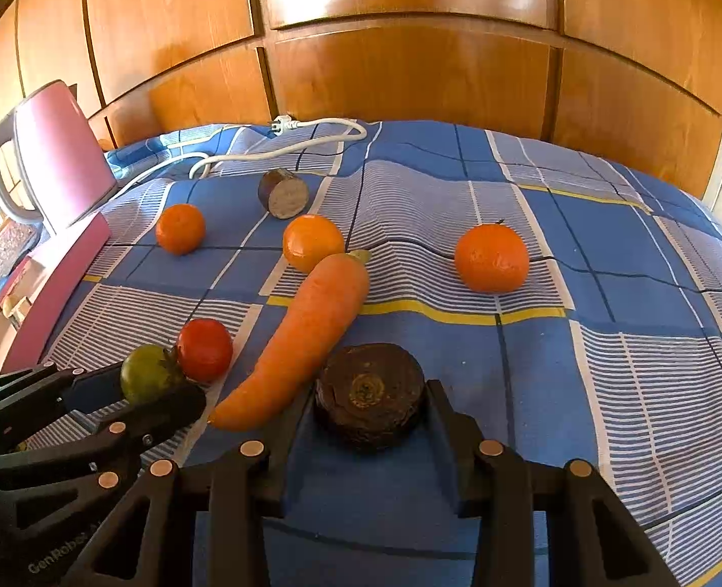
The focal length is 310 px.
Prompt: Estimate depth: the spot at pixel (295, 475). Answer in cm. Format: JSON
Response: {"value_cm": 7.4}

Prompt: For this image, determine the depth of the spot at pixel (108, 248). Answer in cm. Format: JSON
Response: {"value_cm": 23.9}

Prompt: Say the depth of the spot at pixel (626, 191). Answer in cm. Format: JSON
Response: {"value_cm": 23.5}

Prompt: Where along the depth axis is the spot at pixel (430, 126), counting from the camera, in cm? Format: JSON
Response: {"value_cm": 33.4}

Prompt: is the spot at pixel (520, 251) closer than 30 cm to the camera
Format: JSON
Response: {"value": true}

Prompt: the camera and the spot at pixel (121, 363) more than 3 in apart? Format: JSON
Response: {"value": true}

